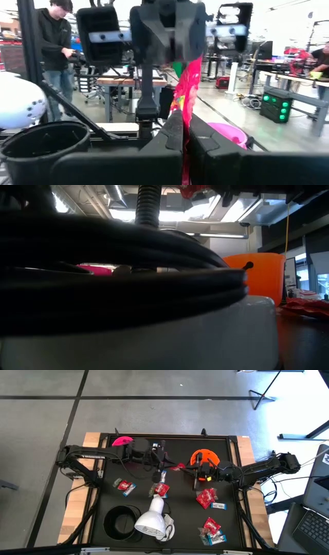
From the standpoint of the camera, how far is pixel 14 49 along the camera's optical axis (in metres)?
3.04

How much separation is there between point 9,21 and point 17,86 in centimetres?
520.2

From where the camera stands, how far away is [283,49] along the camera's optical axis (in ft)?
13.14

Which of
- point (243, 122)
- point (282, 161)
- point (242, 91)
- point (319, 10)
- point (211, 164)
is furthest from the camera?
point (242, 91)

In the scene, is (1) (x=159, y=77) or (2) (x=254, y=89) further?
(2) (x=254, y=89)

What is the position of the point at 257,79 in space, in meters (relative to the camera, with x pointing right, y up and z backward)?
(2.360, 0.302, -4.211)

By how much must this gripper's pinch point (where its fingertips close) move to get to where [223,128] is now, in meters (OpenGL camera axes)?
(0.192, -0.111, -0.460)

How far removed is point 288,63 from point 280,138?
1.59 meters

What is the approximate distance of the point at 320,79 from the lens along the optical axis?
8.556 feet

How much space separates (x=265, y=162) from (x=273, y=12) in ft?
17.54

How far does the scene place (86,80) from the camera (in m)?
2.21

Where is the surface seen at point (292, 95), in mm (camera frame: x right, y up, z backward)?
(2301, -91, -2974)

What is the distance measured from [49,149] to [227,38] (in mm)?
542

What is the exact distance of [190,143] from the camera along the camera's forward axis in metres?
0.08

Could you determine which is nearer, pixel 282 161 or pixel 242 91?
pixel 282 161

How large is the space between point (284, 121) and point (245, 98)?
1209 mm

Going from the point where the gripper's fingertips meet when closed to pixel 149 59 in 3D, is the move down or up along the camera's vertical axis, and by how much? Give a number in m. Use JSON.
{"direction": "up", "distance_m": 0.051}

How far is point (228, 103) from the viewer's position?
4.10 metres

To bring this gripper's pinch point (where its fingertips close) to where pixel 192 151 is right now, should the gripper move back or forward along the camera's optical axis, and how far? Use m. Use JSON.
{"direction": "back", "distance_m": 0.033}

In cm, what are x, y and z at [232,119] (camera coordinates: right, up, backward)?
(127.6, -53.8, -312.8)

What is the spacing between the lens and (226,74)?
18.919ft

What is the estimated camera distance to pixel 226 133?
1.847 feet

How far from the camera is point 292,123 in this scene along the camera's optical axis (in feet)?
10.01

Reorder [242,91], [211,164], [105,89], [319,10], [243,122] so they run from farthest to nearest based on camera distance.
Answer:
[242,91]
[319,10]
[243,122]
[105,89]
[211,164]

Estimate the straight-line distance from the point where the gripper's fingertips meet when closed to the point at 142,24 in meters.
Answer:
0.10
